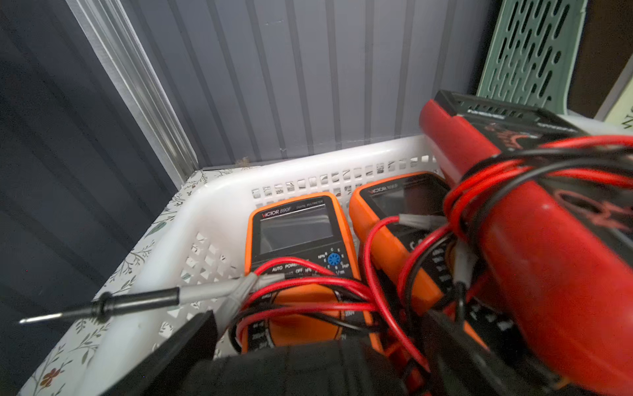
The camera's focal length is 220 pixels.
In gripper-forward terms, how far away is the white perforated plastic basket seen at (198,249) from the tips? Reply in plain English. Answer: The axial distance from the jaws to the white perforated plastic basket seen at (198,249) is 2.5 in.
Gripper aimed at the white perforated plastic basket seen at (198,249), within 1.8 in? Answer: No.
